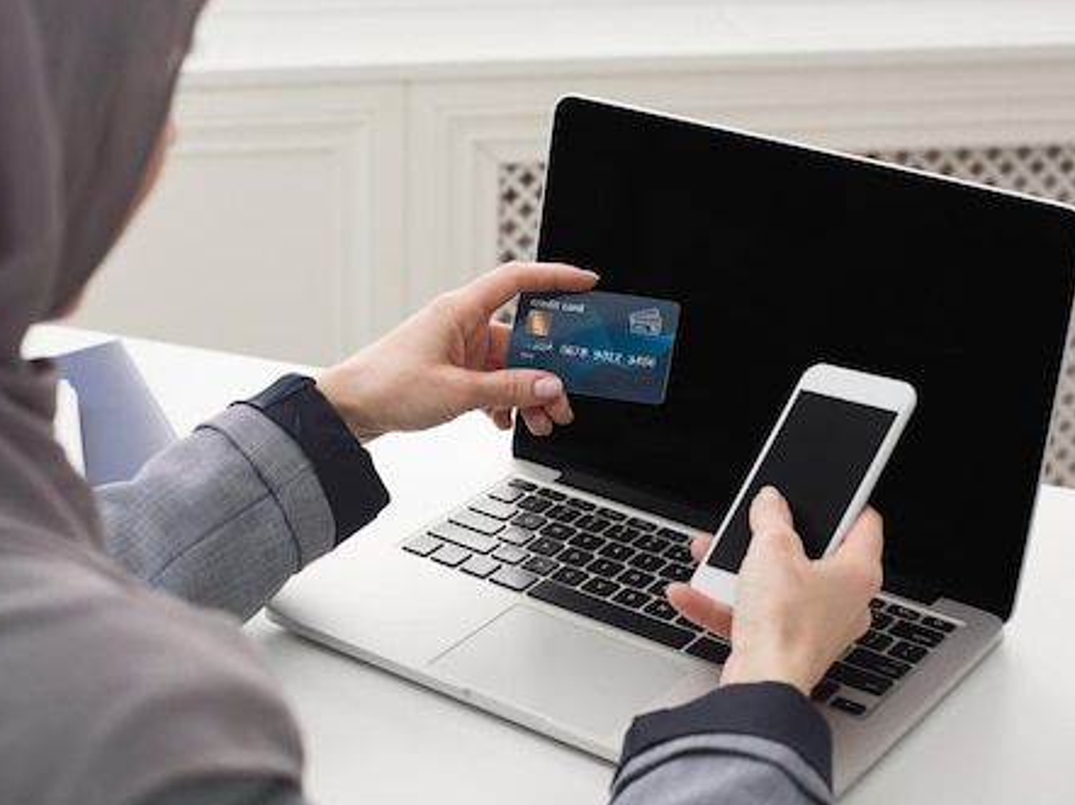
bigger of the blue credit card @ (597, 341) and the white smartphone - the white smartphone
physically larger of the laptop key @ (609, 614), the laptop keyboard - the laptop keyboard
